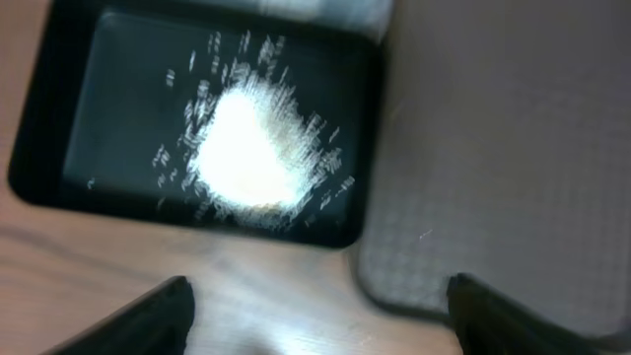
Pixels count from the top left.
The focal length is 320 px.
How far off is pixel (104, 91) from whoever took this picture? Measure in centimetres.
~28.0 centimetres
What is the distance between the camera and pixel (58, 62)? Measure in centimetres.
~25.6 centimetres
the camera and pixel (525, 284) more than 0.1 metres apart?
yes
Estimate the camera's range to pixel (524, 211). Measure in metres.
~0.304 metres
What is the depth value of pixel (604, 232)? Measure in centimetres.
~30.9 centimetres
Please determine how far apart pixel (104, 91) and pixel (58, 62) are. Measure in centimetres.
~3.6 centimetres
